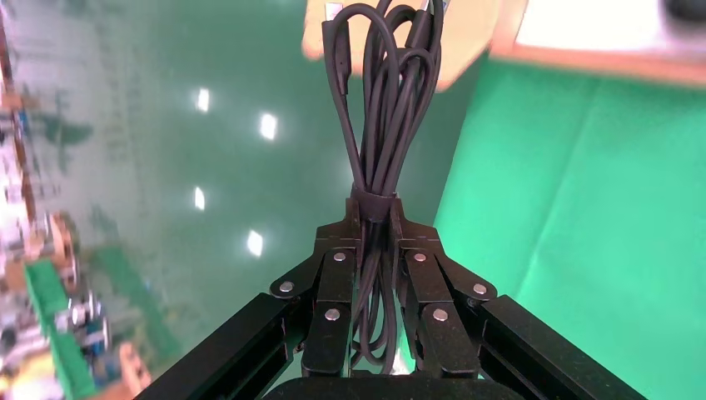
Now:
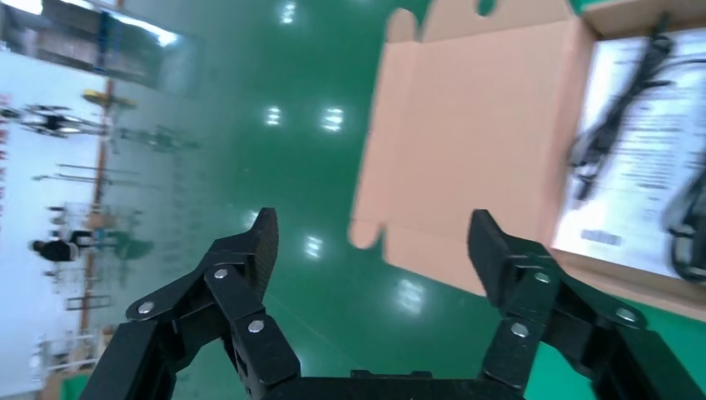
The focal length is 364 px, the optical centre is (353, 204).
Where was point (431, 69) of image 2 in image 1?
out of view
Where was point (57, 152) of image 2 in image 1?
out of view
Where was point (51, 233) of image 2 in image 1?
out of view
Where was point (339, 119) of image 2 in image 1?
out of view
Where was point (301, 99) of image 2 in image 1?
out of view
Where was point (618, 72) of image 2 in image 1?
out of view
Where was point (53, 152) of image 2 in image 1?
out of view
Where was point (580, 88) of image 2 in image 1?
out of view
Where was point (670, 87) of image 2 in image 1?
out of view
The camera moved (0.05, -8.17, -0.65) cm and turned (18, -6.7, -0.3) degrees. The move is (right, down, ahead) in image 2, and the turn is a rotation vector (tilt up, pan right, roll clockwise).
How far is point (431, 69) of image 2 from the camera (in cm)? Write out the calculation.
In image 1: out of view, so can't triangulate
Depth by eye ~ 43.8 cm
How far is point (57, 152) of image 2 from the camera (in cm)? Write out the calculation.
In image 1: out of view, so can't triangulate
Depth by eye ~ 370.3 cm
